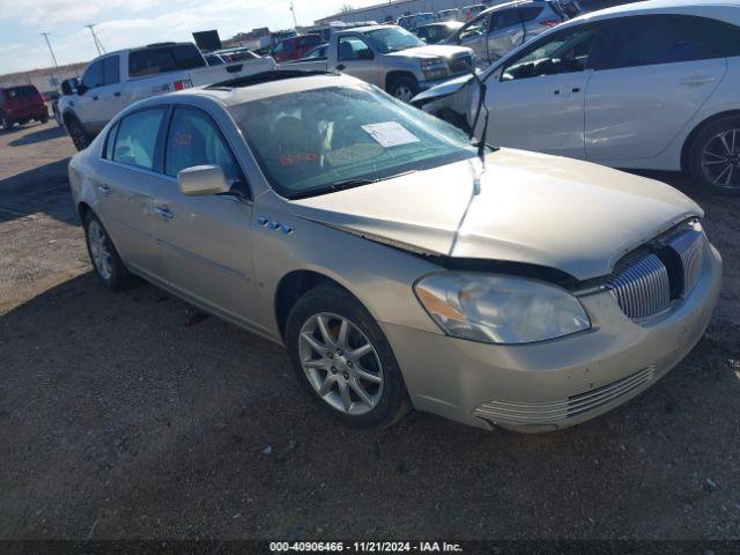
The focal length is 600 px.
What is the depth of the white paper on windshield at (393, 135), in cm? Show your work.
Edge pixels: (361, 126), (419, 139)
Real span ≈ 35.9 cm
Span in pixels = √((419 − 361)² + (139 − 126)²) = 59 px
Depth = focal length × real span / span in pixels = 600 × 35.9 / 59 = 365.1 cm
